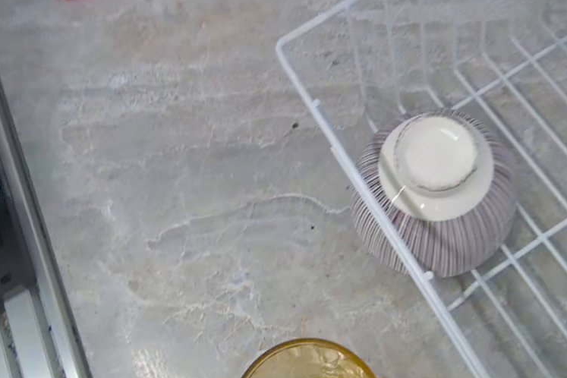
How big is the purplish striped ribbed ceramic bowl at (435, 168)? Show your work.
Actual size: about 9.7 cm
Opposite edges: (403, 117), (492, 252)
Size in pixels = sqrt((492 - 403)^2 + (252 - 117)^2) = 162 px
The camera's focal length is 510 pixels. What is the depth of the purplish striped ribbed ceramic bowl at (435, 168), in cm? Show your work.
Depth = focal length * actual size / size in pixels = 510 * 9.7 / 162 = 30.5 cm
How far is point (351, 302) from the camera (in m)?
0.367
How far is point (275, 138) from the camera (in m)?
0.418
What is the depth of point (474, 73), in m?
0.413
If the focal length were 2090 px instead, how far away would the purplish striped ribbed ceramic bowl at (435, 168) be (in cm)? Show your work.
Depth = focal length * actual size / size in pixels = 2090 * 9.7 / 162 = 125.1 cm
